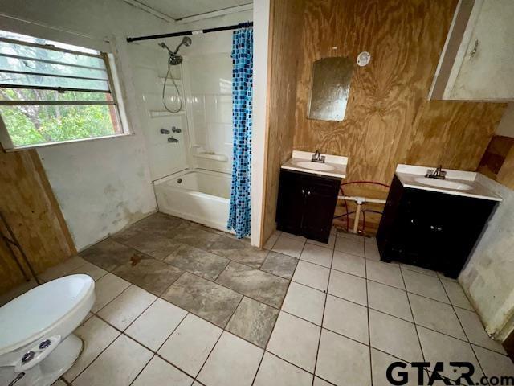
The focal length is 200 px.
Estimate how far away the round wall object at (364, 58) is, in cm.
193.5
